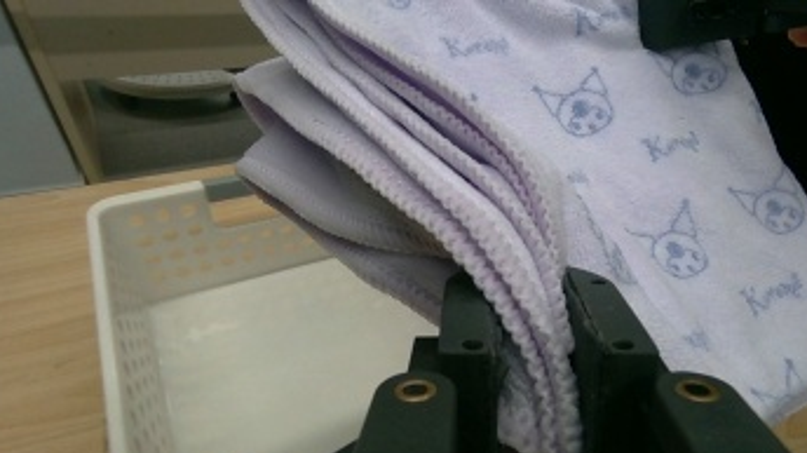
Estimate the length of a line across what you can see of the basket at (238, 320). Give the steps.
Real span ~ 19.3 cm
Opposite edges: (101, 368), (425, 335)
Span in pixels = sqrt((425 - 101)**2 + (368 - 335)**2) = 326 px
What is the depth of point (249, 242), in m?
0.37
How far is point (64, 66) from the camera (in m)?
1.12
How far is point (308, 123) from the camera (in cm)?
10.3
